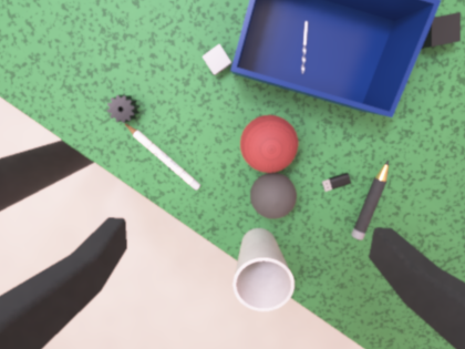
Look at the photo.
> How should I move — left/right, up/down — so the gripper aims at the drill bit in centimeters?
The horizontal and vertical correction to target the drill bit is 7.8 centimetres right and 9.8 centimetres up.
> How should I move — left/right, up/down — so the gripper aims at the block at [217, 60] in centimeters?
The horizontal and vertical correction to target the block at [217, 60] is 2.2 centimetres left and 8.1 centimetres up.
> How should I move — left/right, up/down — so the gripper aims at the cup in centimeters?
The horizontal and vertical correction to target the cup is 3.4 centimetres right and 18.1 centimetres down.
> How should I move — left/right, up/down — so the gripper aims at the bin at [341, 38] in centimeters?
The horizontal and vertical correction to target the bin is 12.0 centimetres right and 10.6 centimetres up.
